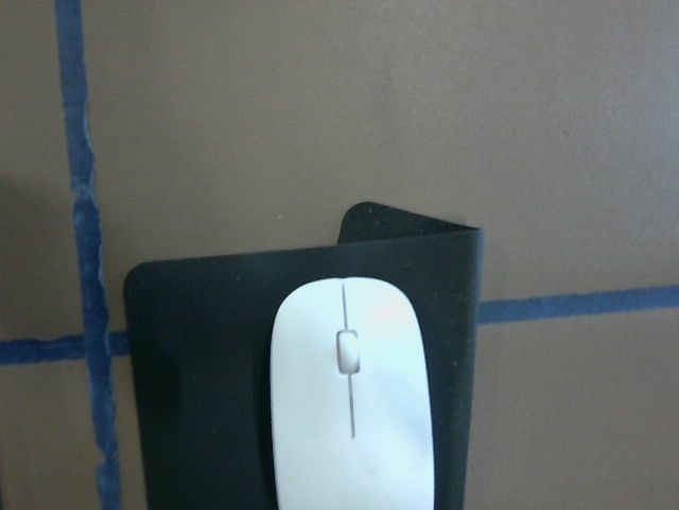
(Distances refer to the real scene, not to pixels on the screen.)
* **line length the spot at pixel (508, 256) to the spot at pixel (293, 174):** 9.8 cm
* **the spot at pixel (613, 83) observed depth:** 21.7 cm
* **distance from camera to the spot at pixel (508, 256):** 21.3 cm
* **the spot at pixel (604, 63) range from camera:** 21.7 cm
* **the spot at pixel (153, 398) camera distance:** 19.3 cm
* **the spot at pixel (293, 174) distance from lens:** 20.2 cm
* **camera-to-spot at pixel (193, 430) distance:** 19.4 cm
